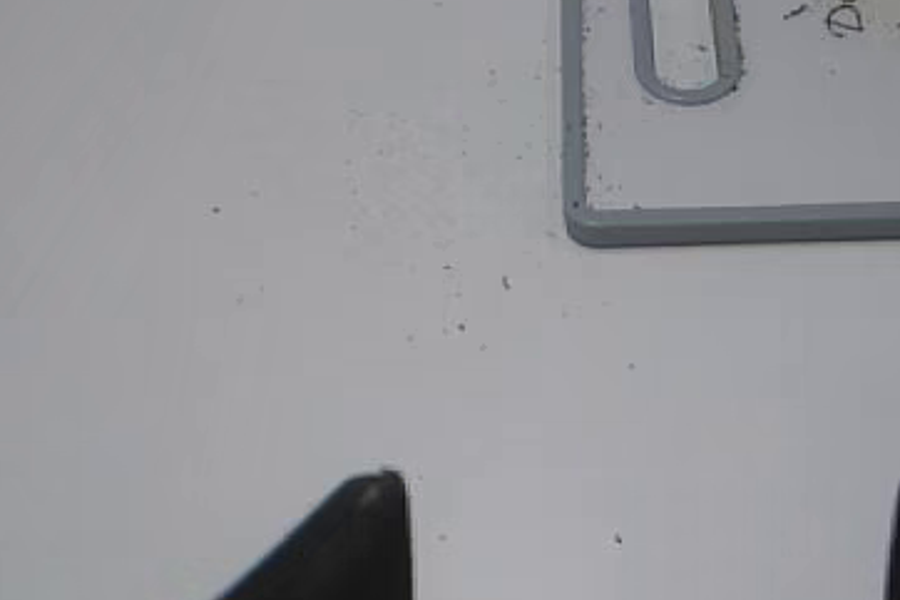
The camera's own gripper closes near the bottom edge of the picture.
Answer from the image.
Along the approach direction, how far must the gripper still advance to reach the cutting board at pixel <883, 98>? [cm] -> 33.4
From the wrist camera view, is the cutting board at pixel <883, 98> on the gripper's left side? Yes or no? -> no
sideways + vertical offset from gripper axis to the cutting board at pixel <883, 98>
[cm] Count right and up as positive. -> [8.9, -3.3]
